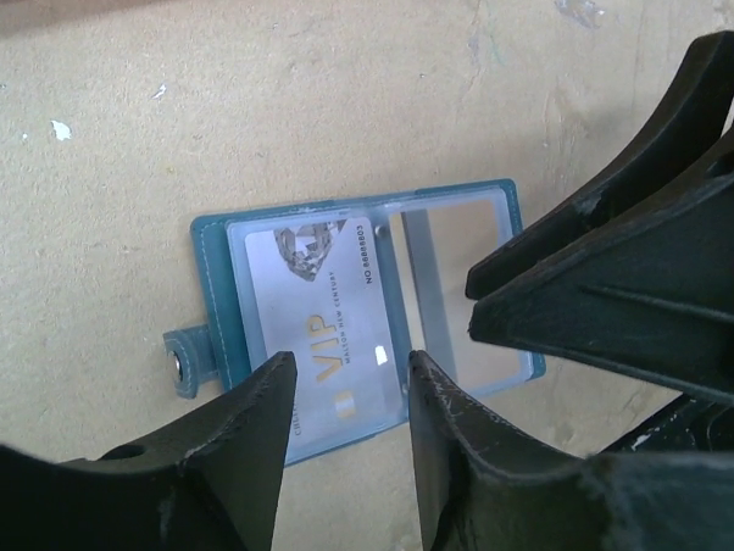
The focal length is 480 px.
is the point at (438, 435) behind the point at (309, 24) depth-wise
=> No
Q: distance between the point at (66, 369) and the point at (696, 78)?
=> Somewhere around 23.4 cm.
How far is the point at (550, 349) from me, looking through this camera?
=> Roughly 14.6 cm.
Taking depth into account, what's the distance between the point at (438, 435) and the point at (576, 39)?
=> About 26.7 cm, straight-line.
How much distance separates the camera from the point at (593, 103)?
=> 27.0 cm from the camera.
Where along the depth axis is the point at (66, 369), counting from the camera?
=> I'd say 16.7 cm.
Looking at this photo, what's the depth of the point at (696, 78)?
=> It's about 15.1 cm away.
